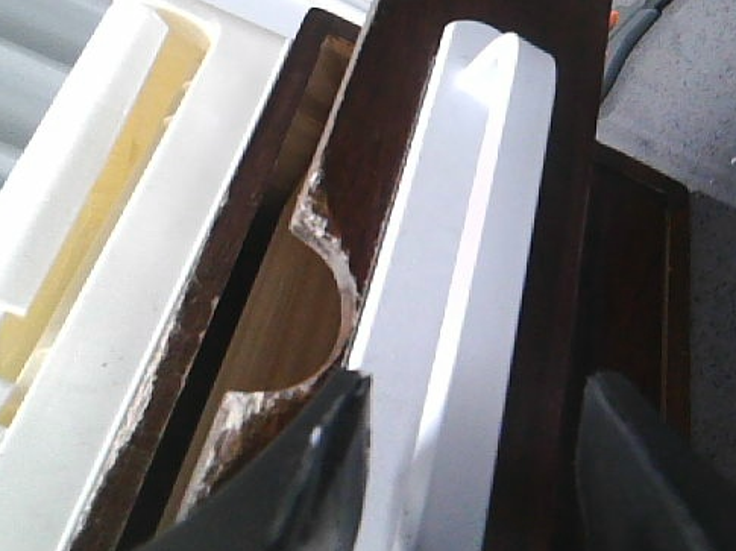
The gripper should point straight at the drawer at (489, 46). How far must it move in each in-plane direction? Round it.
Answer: 1 cm to the right, 4 cm up
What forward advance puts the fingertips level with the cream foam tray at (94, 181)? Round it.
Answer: Around 15 cm
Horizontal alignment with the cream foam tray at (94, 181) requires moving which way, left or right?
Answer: Left
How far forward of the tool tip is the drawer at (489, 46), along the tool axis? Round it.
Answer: Around 10 cm
